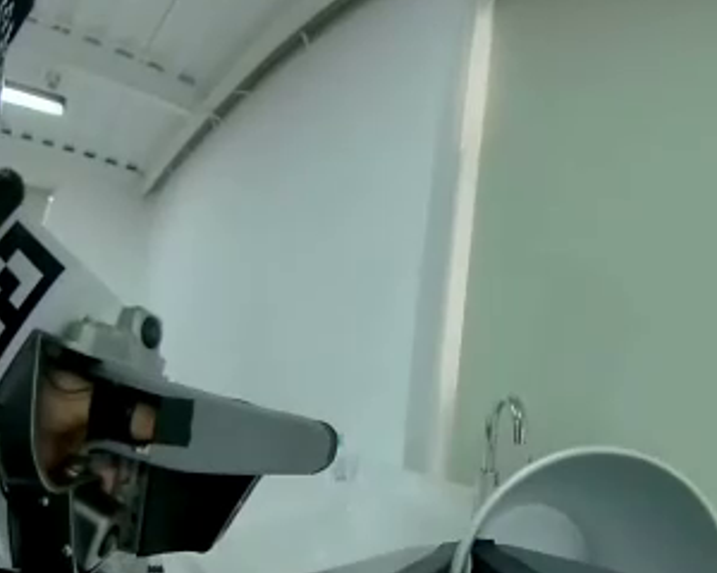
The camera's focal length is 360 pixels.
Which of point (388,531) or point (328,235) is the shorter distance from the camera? point (388,531)
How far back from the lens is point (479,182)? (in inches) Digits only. 41.2
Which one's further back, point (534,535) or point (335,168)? point (335,168)
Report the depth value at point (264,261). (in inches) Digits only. 62.6
